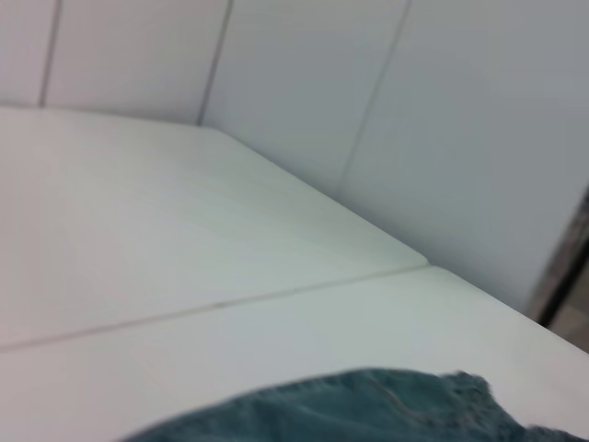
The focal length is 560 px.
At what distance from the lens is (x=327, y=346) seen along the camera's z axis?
551mm

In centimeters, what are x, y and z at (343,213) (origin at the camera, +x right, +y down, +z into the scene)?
(9.7, -2.0, 99.3)

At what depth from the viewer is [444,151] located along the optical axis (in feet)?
3.10

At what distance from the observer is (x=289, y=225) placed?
2.753ft

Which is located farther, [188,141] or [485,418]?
[188,141]

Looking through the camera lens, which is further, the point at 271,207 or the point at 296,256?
the point at 271,207

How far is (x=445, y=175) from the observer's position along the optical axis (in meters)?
0.95

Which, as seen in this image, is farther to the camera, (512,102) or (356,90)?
(356,90)

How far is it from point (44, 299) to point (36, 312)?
2.0 cm

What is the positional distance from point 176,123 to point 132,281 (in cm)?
69.5

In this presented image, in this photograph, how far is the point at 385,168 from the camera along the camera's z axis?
1.01m

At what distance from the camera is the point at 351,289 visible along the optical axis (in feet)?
2.29

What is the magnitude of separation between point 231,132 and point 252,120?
6.4cm

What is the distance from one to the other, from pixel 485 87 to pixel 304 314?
52.7 centimetres

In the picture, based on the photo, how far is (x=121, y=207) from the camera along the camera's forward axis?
0.69m

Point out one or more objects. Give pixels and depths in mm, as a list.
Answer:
- shorts [368,410]: 463 mm

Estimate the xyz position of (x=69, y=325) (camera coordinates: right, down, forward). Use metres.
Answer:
(-0.173, 0.080, 0.447)

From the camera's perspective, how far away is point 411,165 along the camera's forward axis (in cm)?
98.1
